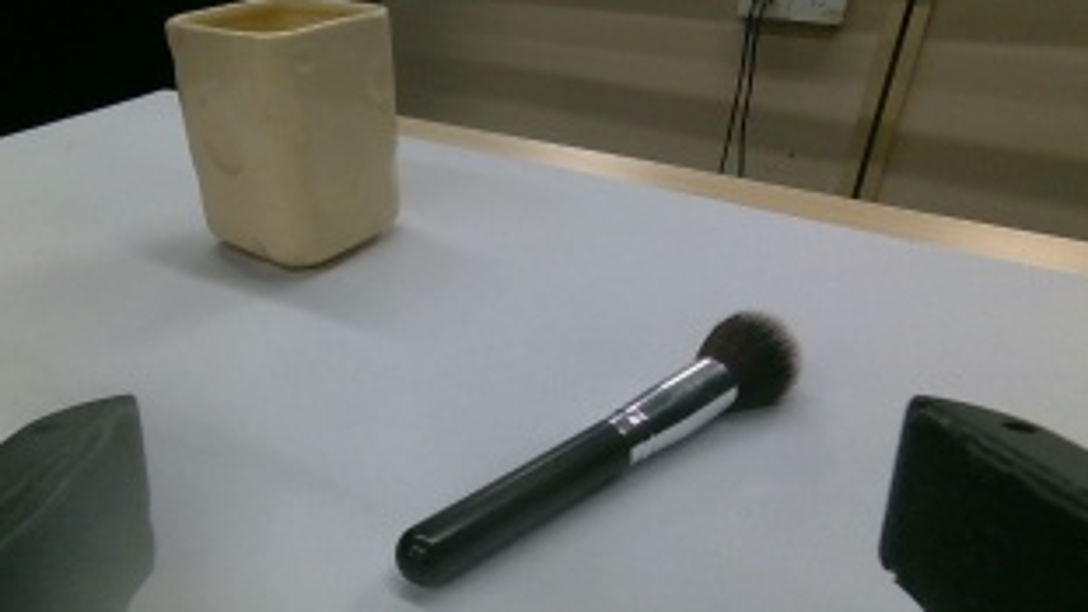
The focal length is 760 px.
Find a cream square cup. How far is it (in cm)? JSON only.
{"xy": [285, 78], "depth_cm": 31.2}
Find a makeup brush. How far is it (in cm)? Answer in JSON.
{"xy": [739, 375], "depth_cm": 26.0}
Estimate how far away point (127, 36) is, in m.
0.88
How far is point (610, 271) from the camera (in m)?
0.36
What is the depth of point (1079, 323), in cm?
30.9
